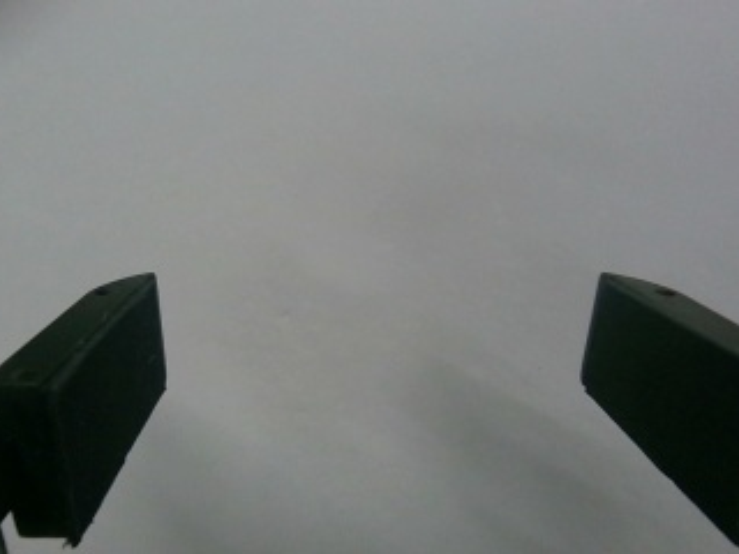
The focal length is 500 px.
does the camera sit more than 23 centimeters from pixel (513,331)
No.
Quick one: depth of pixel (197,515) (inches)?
Approximately 5.4 inches.
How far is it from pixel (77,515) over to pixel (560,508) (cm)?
Approximately 11.2 centimeters.
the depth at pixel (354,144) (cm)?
Approximately 18.9 centimeters.
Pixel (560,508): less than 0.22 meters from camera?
Yes.
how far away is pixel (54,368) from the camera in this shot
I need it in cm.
Approximately 6.1 centimeters.
